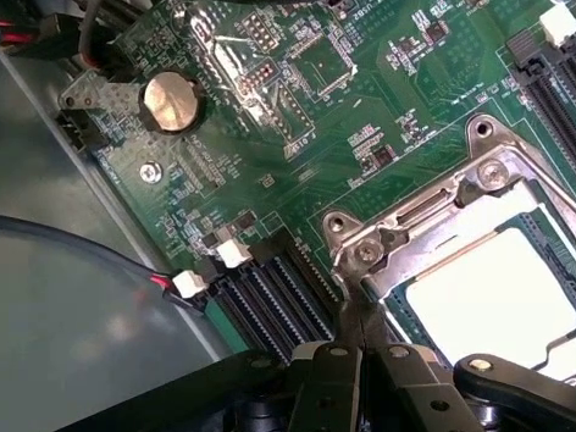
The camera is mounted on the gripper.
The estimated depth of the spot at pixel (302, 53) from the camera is 15.4 cm.
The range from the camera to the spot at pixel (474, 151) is 14.6 cm.
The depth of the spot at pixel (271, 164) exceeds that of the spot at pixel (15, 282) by 3.2 cm.
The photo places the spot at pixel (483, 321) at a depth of 15.0 cm.
